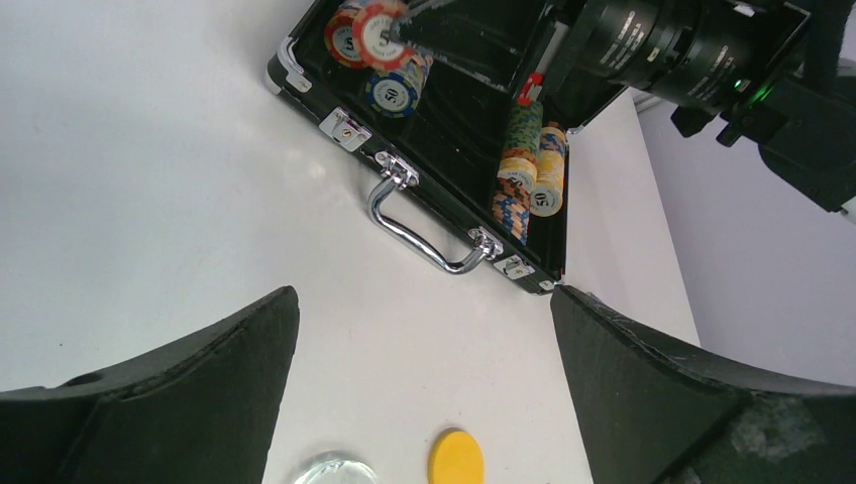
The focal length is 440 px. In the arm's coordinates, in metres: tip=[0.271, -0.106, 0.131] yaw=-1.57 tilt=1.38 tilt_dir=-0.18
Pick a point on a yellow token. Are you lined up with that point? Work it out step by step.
Yellow token: at (458, 463)
Spot straight below the gripper: (267, 348)
Offset right in the picture ~ 0.145 m
Offset up in the picture ~ -0.059 m
Picture right, in the arm's axes = (cos(yaw), sin(yaw)) = (cos(-1.57), sin(-1.57)) = (0.001, -1.000)
Picture up, in the arm's axes = (-sin(yaw), cos(yaw)) = (1.000, 0.001)
Move = offset right * picture right + offset up * picture up = 0.145 * (0.001, -1.000) + (-0.059) * (1.000, 0.001) = (-0.059, -0.145) m
Target = tip + move = (0.271, -0.106) + (-0.059, -0.145) = (0.212, -0.251) m
Length of the move = sqrt((-0.059)**2 + (-0.145)**2) = 0.157 m
Lined up (within 0.02 m)? 0.157 >= 0.02, so no
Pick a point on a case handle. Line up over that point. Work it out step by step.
Case handle: at (400, 175)
Spot straight below the gripper: (267, 348)
Offset right in the picture ~ 0.058 m
Offset up in the picture ~ 0.120 m
Picture right, in the arm's axes = (cos(yaw), sin(yaw)) = (cos(-1.57), sin(-1.57)) = (0.001, -1.000)
Picture up, in the arm's axes = (-sin(yaw), cos(yaw)) = (1.000, 0.001)
Move = offset right * picture right + offset up * picture up = 0.058 * (0.001, -1.000) + 0.120 * (1.000, 0.001) = (0.120, -0.058) m
Target = tip + move = (0.271, -0.106) + (0.120, -0.058) = (0.391, -0.164) m
Length of the move = sqrt(0.120**2 + (-0.058)**2) = 0.133 m
Lined up before the move (within 0.02 m)? 0.133 >= 0.02, so no
